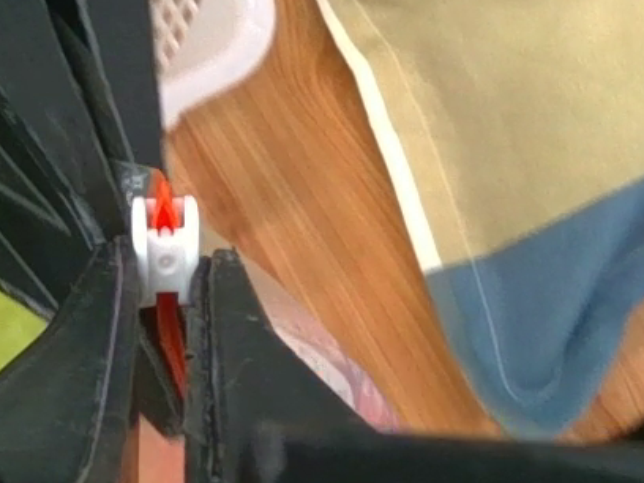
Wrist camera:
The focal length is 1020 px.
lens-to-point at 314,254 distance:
483 mm
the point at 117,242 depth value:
141 mm
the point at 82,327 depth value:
109 mm
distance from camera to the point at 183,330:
131 mm
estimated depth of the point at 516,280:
418 mm
